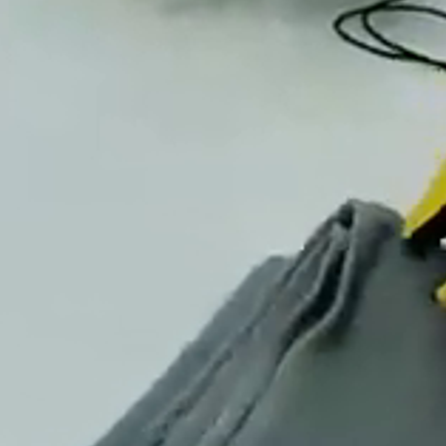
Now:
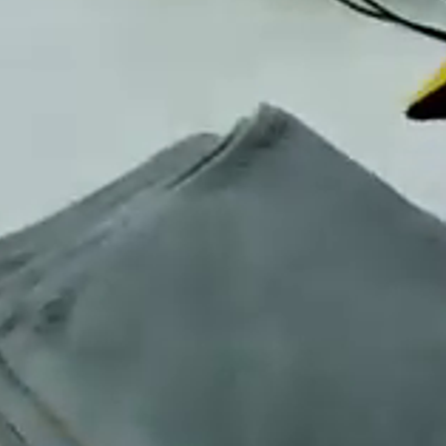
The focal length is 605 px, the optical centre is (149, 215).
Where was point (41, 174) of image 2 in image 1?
[96, 317]
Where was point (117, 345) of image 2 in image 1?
out of view
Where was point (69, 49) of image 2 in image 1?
[85, 144]
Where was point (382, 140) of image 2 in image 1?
hidden
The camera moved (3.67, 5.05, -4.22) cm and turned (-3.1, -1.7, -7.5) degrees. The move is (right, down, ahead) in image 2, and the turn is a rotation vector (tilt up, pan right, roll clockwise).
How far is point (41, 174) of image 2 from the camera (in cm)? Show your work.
In image 1: (96, 317)
Lens distortion: small
With the camera's turn undone = (96, 317) rotated by (3.1, 1.7, 7.5) degrees = (104, 277)
Shift in y = 277 - 174 = 103 px
Pixels from centre = 277 - 215 = 62 px
Depth = (focal length * move down - pixels from centre * move ahead) / shift = (605 * 5.05 - 62 * (-4.22)) / 103 = (3055.25 - (-261.64)) / 103 = 3316.89 / 103 = 32.2 cm
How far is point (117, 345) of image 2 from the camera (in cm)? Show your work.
In image 1: out of view, so can't triangulate
Depth: about 19.5 cm
